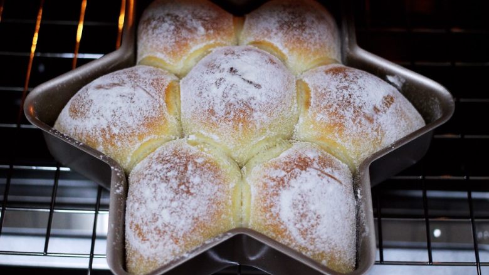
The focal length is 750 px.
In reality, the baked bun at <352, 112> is 8 cm wide.
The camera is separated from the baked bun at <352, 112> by 47 cm.
